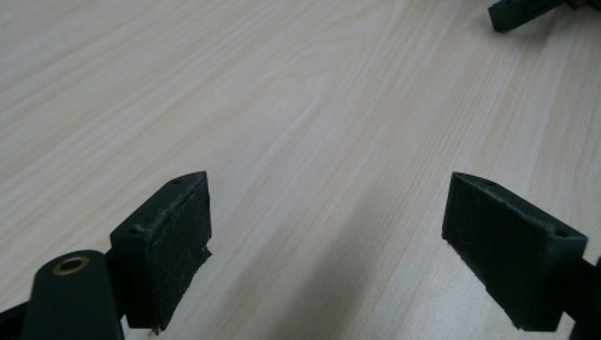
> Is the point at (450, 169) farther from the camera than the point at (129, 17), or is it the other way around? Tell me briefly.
The farther one is the point at (129, 17).
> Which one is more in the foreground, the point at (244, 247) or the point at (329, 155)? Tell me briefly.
That would be the point at (244, 247).
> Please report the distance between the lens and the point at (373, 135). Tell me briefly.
Roughly 17.2 cm from the viewpoint.
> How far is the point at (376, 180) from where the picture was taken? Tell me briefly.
It's roughly 15.7 cm from the lens.
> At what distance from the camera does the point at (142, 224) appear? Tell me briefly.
It's roughly 6.6 cm from the lens.
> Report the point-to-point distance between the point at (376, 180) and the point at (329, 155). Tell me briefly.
2.8 cm or so.
